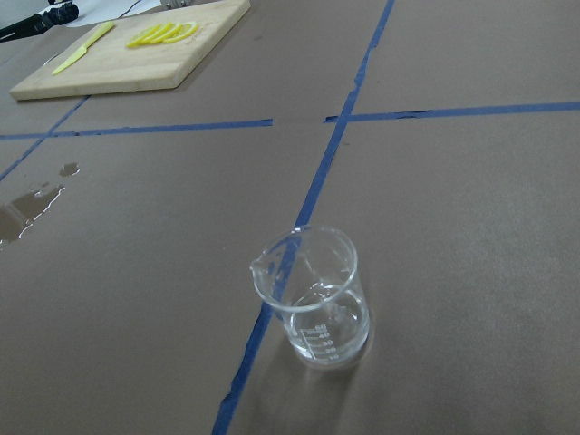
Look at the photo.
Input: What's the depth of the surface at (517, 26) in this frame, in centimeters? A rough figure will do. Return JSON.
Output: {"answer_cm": 41}
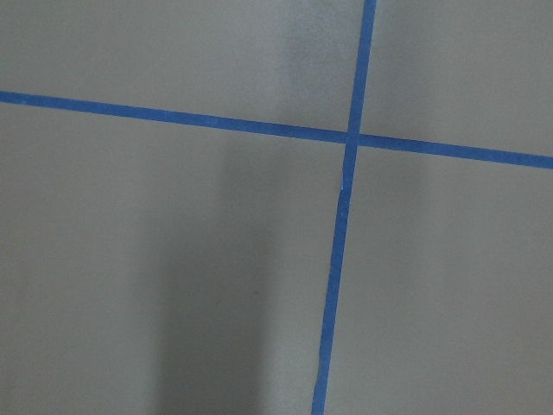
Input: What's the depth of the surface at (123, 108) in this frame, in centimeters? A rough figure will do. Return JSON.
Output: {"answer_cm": 35}
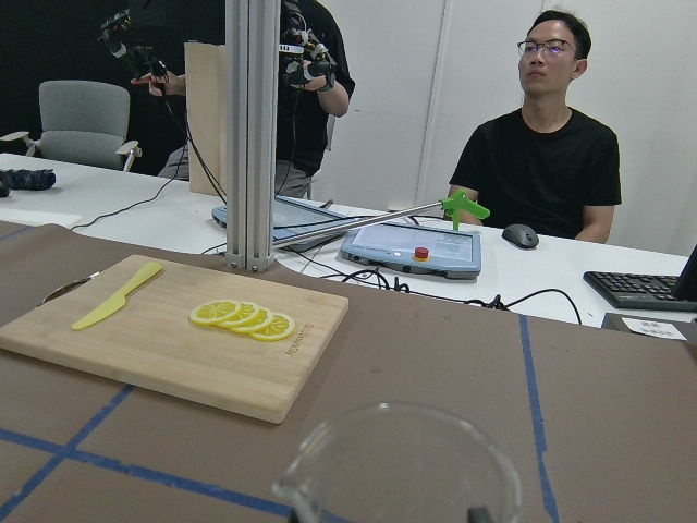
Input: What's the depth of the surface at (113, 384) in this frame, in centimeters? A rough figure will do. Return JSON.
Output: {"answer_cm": 50}
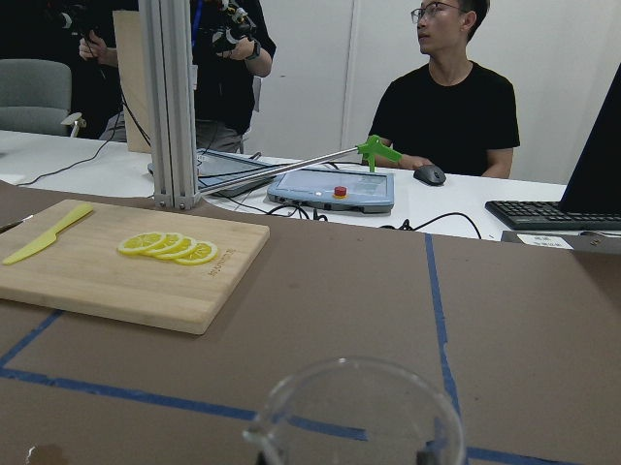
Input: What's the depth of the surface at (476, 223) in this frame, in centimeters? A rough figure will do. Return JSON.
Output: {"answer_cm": 101}
